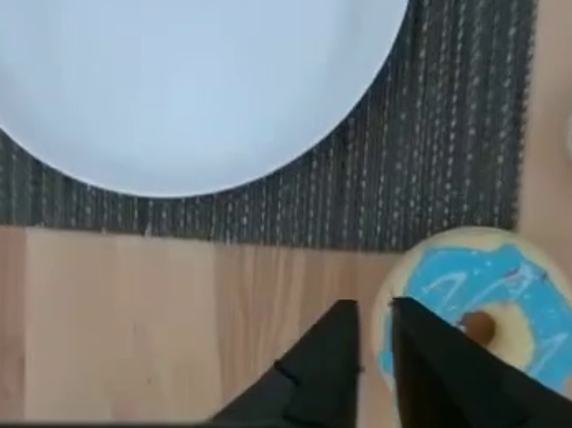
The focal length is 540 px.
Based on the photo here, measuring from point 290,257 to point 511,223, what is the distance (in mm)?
96

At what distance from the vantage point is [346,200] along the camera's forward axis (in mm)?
229

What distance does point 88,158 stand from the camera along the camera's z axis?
0.220 m

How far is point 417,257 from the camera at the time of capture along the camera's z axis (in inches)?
8.15

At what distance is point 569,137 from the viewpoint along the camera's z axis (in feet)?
0.700

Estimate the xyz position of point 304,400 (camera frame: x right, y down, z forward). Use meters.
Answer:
(0.002, 0.023, 0.064)

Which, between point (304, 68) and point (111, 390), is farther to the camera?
point (111, 390)

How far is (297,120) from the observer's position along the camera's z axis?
0.214 m

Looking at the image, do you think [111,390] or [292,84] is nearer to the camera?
[292,84]

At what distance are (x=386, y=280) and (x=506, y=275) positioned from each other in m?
0.048

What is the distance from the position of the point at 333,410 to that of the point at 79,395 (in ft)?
0.747

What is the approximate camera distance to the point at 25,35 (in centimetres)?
23.3

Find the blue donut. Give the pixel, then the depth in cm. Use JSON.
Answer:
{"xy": [483, 323], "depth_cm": 20.1}

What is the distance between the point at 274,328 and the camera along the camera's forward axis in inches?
9.40

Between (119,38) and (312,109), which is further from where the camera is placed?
(119,38)

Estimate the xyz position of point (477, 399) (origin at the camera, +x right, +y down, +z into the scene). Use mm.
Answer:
(23, 23, 63)

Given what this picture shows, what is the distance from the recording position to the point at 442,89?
0.220 m

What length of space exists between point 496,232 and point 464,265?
0.079ft
